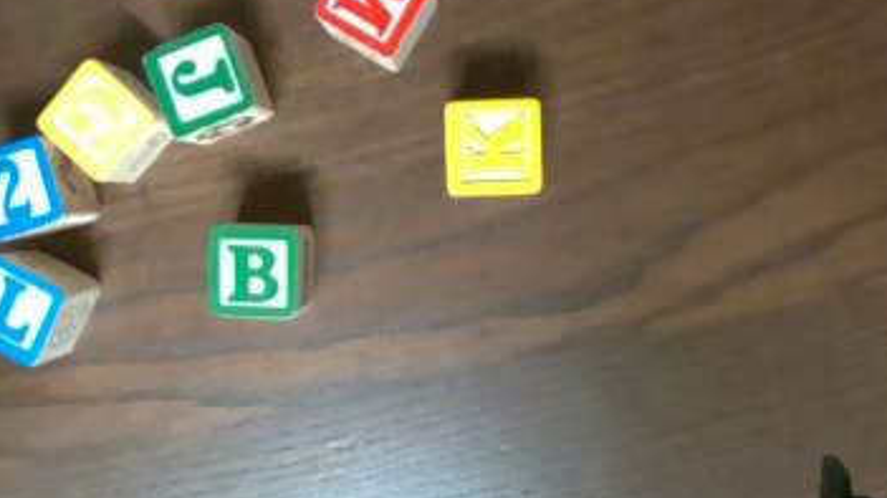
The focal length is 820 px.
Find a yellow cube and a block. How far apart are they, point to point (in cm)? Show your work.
Yellow cube: at (104, 122), depth: about 27.3 cm
Block: at (380, 1), depth: about 26.2 cm
Offset in the image plane: about 9.9 cm
Depth offset = 27.3 - 26.2 = 1.1 cm
Straight-line distance = sqrt(offset in the image plane^2 + depth offset^2) = sqrt(9.9^2 + 1.1^2) = 10.0 cm
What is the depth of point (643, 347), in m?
0.297
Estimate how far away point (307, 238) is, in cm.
29.1
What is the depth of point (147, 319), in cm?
31.1
